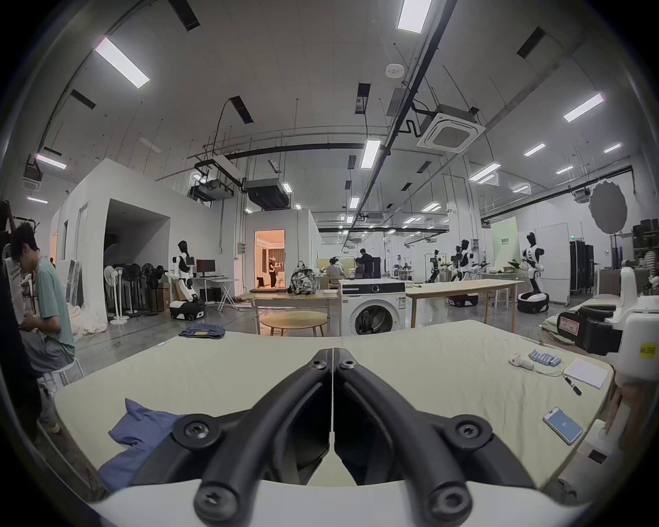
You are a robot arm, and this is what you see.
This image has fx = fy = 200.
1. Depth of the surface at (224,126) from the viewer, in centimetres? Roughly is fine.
444
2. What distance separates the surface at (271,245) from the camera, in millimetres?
6820
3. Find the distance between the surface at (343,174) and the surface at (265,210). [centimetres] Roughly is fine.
380
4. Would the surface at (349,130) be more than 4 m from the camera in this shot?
yes
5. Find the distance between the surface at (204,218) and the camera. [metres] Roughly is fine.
5.25
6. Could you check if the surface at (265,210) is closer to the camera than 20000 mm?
yes
